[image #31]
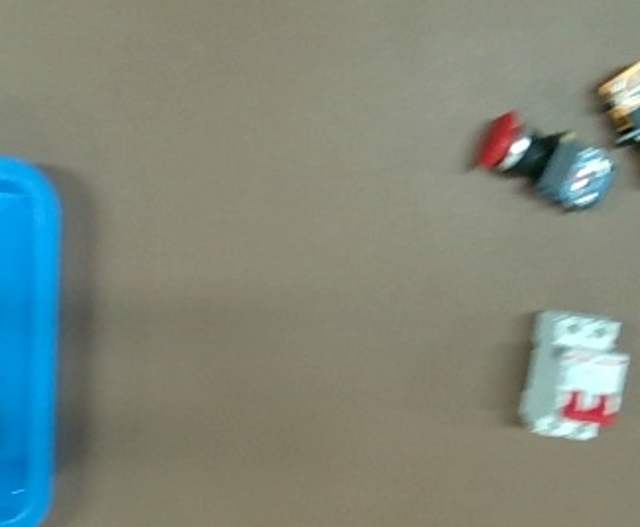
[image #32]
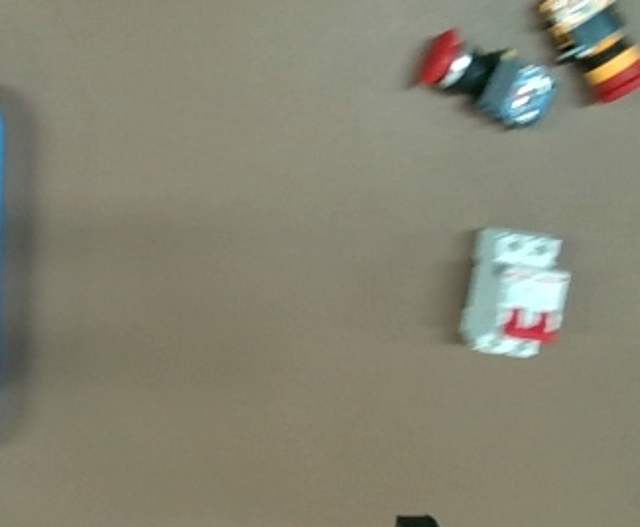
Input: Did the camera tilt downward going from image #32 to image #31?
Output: no
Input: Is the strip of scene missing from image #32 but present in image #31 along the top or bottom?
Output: top
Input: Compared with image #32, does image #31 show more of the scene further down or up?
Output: up
